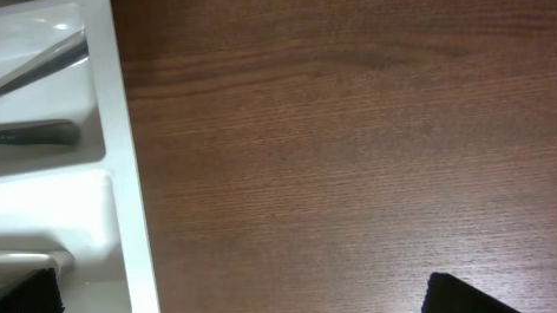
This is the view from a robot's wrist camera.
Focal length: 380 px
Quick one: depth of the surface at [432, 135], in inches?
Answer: 10.9
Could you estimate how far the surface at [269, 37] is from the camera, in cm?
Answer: 27.1
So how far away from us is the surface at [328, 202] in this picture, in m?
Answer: 0.280
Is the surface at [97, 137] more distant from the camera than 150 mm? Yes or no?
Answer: Yes.
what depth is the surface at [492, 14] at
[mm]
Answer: 270
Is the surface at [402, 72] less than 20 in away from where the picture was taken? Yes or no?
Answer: Yes.
